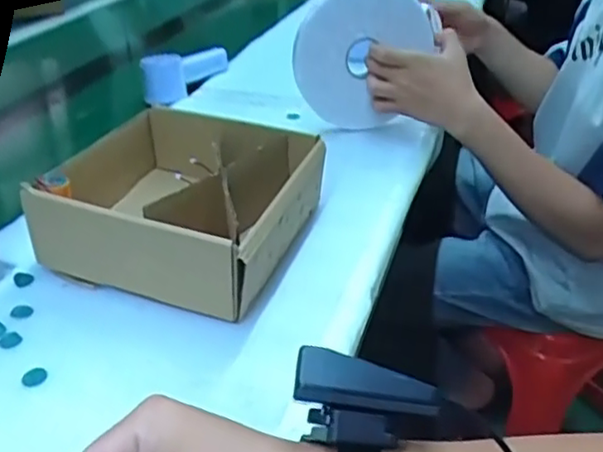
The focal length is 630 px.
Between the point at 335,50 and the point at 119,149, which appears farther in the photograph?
the point at 335,50

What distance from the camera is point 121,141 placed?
0.592 meters

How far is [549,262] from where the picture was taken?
85.6 centimetres

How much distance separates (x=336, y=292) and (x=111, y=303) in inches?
6.98

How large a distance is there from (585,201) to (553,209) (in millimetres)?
34

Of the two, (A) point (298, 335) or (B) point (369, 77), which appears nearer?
(A) point (298, 335)

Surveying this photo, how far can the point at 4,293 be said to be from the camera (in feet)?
1.647

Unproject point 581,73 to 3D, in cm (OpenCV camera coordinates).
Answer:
(32.7, -17.9, 73.5)

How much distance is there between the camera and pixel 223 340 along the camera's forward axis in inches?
18.22

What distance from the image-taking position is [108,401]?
16.70 inches

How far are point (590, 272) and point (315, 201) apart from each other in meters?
0.457

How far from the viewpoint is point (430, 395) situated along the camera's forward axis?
0.300 meters

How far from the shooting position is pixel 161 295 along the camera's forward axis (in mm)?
484

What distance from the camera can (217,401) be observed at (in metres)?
0.426

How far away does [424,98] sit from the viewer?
0.697m

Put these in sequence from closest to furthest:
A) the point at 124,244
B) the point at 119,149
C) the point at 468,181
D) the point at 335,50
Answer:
1. the point at 124,244
2. the point at 119,149
3. the point at 335,50
4. the point at 468,181

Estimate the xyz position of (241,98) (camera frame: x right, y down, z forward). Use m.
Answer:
(-0.078, -0.165, 0.812)

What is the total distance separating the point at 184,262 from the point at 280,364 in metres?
0.101

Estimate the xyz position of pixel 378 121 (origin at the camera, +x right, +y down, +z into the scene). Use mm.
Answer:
(90, -122, 733)

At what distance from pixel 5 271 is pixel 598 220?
621mm

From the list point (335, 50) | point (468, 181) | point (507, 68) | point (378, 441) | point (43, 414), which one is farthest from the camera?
point (468, 181)

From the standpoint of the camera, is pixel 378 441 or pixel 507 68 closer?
pixel 378 441

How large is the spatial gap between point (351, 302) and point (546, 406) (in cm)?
66.7
